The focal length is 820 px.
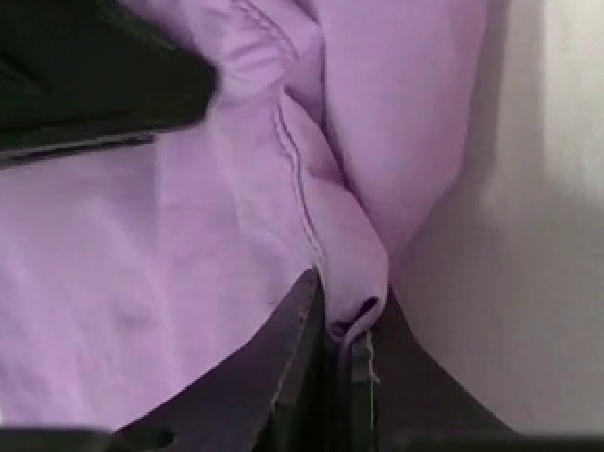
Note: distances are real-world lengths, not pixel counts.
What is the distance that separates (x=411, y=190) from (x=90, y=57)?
0.222ft

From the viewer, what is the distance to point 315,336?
113 millimetres

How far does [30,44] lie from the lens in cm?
15.8

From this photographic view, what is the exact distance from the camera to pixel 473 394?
0.530 feet

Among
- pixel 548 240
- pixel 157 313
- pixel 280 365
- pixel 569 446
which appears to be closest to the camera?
pixel 569 446

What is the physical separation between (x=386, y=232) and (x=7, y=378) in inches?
5.88

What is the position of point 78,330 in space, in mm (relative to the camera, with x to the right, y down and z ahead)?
(-61, 28, 230)

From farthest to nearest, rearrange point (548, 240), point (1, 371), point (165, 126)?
point (1, 371), point (165, 126), point (548, 240)

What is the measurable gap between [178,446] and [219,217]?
0.362 feet

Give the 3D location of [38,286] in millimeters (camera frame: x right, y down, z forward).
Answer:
(-74, 17, 240)

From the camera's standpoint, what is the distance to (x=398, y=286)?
17.2 centimetres

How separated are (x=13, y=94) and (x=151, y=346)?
0.255 feet

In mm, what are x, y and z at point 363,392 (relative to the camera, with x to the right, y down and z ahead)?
(7, 19, 91)

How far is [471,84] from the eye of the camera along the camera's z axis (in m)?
0.154

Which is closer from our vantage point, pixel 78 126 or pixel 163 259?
pixel 78 126

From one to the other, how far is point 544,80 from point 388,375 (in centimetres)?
7.5

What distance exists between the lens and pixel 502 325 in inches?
6.15

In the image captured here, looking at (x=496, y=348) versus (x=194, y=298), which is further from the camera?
(x=194, y=298)

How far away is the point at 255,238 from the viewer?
0.172 metres

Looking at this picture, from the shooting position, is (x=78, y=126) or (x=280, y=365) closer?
(x=280, y=365)

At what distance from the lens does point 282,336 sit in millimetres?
112

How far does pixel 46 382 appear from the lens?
243 millimetres
